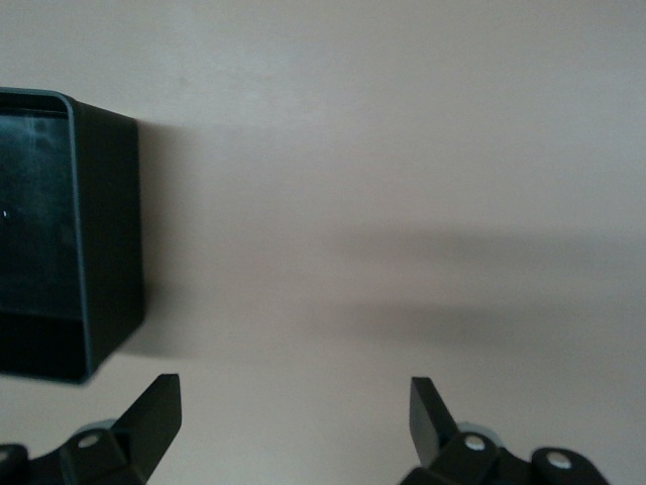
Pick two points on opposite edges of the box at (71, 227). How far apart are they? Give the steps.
Real size ~ 23.0 cm
Edge pixels: (71, 99), (71, 381)
Apparent size = 381 - 99 = 282 px
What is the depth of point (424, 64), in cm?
34.3
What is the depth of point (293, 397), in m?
0.423
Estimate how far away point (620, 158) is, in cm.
34.3
